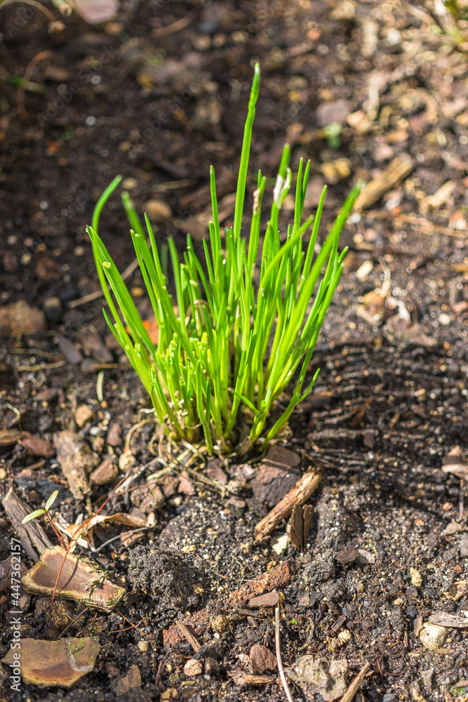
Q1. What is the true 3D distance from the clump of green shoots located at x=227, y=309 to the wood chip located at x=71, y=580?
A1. 11.8 centimeters

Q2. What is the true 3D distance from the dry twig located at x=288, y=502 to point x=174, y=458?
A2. 5.2 centimeters

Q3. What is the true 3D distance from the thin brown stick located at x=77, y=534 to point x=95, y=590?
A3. 2.4 centimeters

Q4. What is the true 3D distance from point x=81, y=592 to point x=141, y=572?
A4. 2.3 centimeters

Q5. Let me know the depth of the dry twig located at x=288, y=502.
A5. 29.1 centimeters

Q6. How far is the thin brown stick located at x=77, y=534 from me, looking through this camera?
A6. 28.1 centimeters

